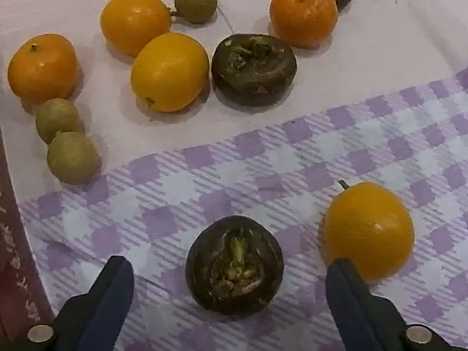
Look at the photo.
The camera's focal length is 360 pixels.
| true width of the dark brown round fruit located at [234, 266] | 1.4 in |
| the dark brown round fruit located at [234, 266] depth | 4.9 in |
